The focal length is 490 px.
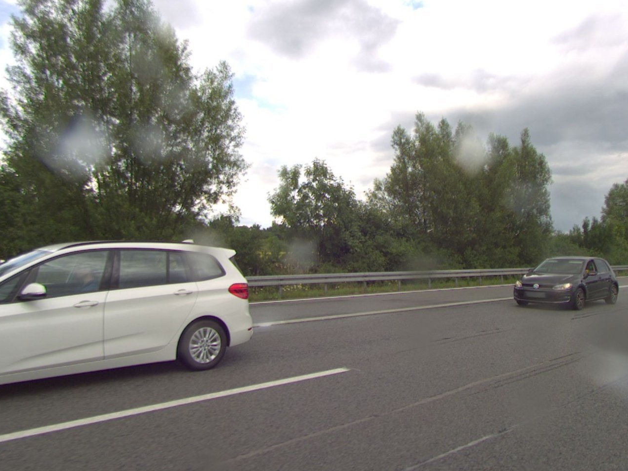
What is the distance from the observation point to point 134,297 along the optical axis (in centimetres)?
567

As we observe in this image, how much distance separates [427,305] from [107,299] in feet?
31.9

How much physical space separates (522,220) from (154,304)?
2969 cm

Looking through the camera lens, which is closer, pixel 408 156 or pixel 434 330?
pixel 434 330

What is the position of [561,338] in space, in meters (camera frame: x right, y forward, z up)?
(4.33, 8.43, -1.74)

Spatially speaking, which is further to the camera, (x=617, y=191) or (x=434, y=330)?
(x=617, y=191)

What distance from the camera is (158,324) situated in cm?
579

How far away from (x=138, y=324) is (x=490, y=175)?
29.0 metres

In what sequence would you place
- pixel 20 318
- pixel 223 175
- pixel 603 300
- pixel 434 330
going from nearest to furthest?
pixel 20 318 < pixel 434 330 < pixel 603 300 < pixel 223 175

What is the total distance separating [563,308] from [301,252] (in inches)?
508

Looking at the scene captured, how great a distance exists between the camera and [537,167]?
102ft

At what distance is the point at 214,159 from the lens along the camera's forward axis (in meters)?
15.2

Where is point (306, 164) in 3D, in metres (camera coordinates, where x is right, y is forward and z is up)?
(-0.35, 25.20, 3.51)

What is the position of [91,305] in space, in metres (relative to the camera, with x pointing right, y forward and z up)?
(-2.42, 5.36, -0.74)

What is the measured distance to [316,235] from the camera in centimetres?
2355

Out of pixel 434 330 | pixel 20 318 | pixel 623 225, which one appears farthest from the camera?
pixel 623 225

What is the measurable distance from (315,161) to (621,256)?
3206 centimetres

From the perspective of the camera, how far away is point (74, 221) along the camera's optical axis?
1471cm

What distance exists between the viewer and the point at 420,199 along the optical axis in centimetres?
2844

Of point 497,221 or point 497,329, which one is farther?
point 497,221

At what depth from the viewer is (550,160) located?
101ft

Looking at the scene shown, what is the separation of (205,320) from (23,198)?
39.8 ft

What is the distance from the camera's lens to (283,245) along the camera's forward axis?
24226mm
